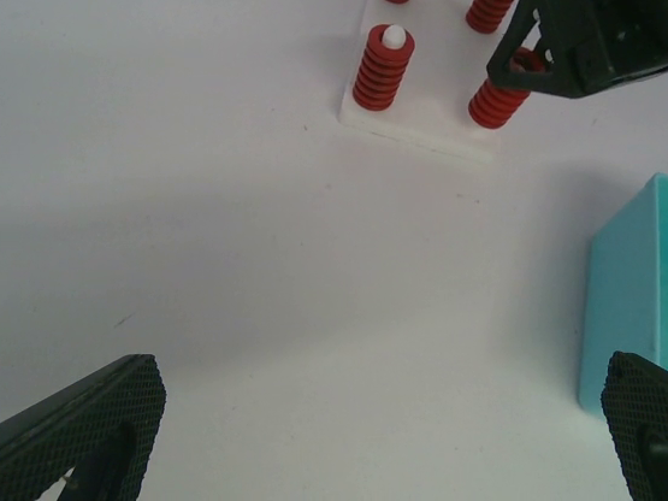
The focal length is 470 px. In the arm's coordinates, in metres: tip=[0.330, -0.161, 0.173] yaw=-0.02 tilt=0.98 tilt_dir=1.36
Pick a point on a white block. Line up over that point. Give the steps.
White block: pixel (429, 116)
Where the gripper would land: (292, 444)
Offset right in the picture ≈ 0.080 m
Offset up in the picture ≈ 0.213 m
Picture right, in the arm's axes = (cos(yaw), sin(yaw)) = (cos(-0.02), sin(-0.02)) = (1.000, -0.020)
Picture up, in the arm's axes = (-sin(yaw), cos(yaw)) = (0.020, 1.000)
Move = offset right × picture right + offset up × picture up = 0.080 × (1.000, -0.020) + 0.213 × (0.020, 1.000) = (0.084, 0.211) m
Target = tip + move = (0.330, -0.161) + (0.084, 0.211) = (0.414, 0.050) m
Distance to move = √(0.084² + 0.211²) = 0.227 m
Lined up before the move (within 0.02 m)? 0.227 ≥ 0.02, so no
